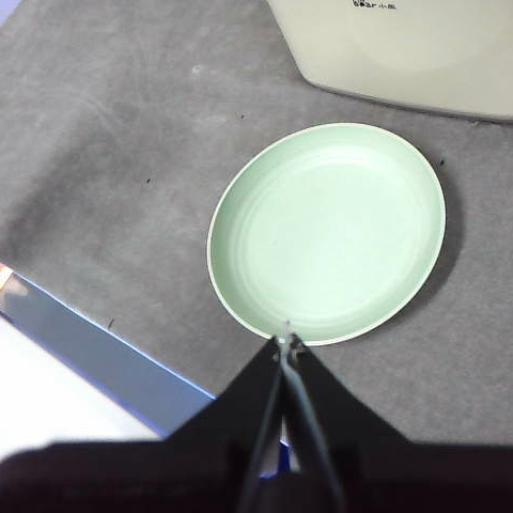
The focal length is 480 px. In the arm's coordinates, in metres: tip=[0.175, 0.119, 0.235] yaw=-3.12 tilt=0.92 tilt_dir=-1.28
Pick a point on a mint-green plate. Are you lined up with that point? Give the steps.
Mint-green plate: pixel (325, 237)
Where the gripper would land if it went straight down: (393, 450)
Error right in the picture ≈ -0.037 m
Error up in the picture ≈ 0.164 m
Picture right, in the arm's axes = (cos(yaw), sin(yaw)) = (cos(-3.12), sin(-3.12)) = (-1.000, -0.022)
Picture up, in the arm's axes = (-sin(yaw), cos(yaw)) = (0.022, -1.000)
Move = error right × picture right + error up × picture up = -0.037 × (-1.000, -0.022) + 0.164 × (0.022, -1.000) = (0.041, -0.163) m
New position = tip + move = (0.175, 0.119) + (0.041, -0.163) = (0.216, -0.044) m
Length of the move = √(0.041² + (-0.163)²) = 0.168 m
Lined up (within 0.02 m)? 0.168 ≥ 0.02, so no
